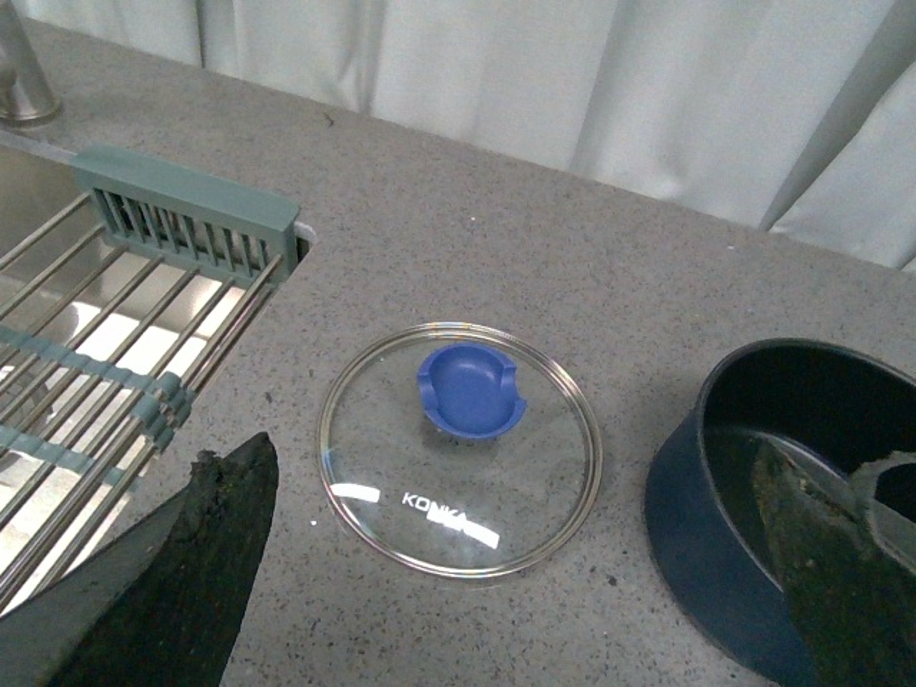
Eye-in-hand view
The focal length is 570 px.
| side shift to align with the dish rack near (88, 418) | Left by 11 inches. |
| range to the dish rack | 16 inches. |
